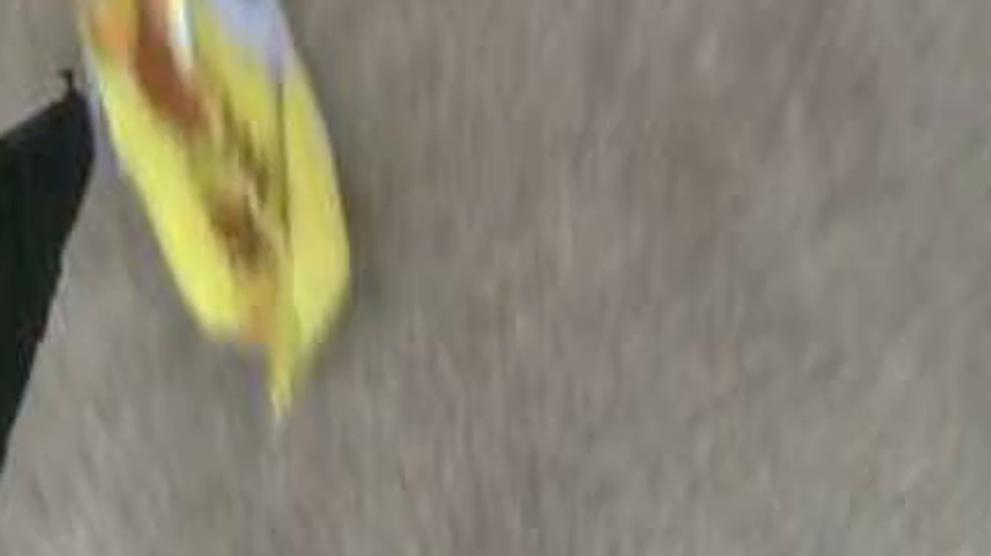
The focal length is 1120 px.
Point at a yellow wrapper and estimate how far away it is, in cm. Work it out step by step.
Location: (221, 142)
Opposite edges: (123, 174), (318, 101)
Size in the image = sqrt((318 - 123)^2 + (174 - 101)^2) = 208 px
Real size ≈ 4.9 cm
Depth = focal length * real size / size in the image = 1120 * 4.9 / 208 = 26.4 cm
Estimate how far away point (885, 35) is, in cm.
23.7
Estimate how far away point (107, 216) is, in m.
0.293
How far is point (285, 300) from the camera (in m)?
0.262
